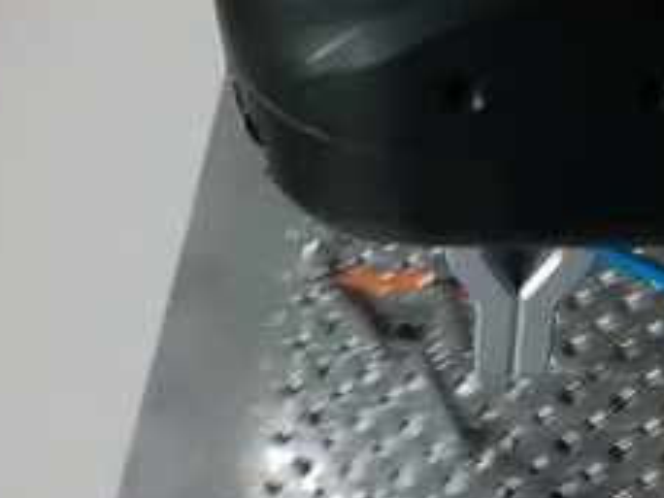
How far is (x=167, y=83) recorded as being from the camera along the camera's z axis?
44.9 centimetres

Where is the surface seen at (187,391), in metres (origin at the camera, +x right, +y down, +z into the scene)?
(-0.058, 0.059, 0.369)

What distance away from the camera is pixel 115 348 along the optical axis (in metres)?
0.39

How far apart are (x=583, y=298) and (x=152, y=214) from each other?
7.75 inches

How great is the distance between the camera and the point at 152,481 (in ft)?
1.17

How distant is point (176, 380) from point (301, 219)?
0.09m

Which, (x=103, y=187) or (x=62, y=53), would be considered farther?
(x=62, y=53)

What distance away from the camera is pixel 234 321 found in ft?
1.24

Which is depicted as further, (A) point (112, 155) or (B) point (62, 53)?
(B) point (62, 53)

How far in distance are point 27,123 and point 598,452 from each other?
0.31 meters

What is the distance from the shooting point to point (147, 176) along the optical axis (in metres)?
0.43

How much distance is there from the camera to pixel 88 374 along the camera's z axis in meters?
0.39

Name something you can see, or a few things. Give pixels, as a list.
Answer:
- orange clip [385, 281]

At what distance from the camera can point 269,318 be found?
0.37 m

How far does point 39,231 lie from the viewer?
0.42m

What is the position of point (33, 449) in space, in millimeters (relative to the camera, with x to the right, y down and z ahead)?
(-121, 82, 376)

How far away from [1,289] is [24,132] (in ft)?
0.27
